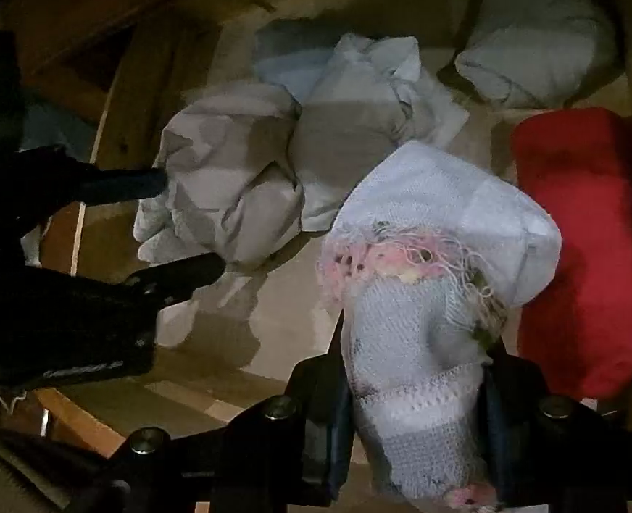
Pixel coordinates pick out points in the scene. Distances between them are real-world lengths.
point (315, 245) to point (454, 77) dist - 5 inches.
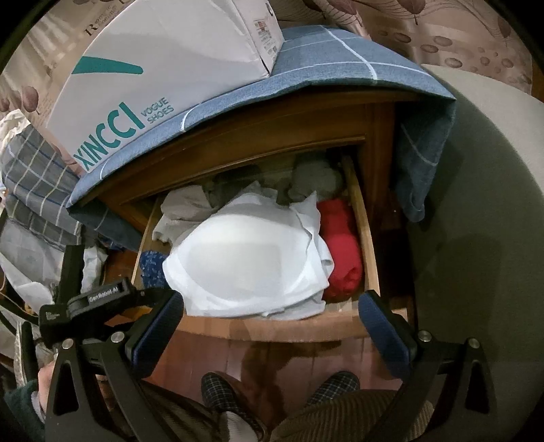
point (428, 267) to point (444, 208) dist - 4 inches.
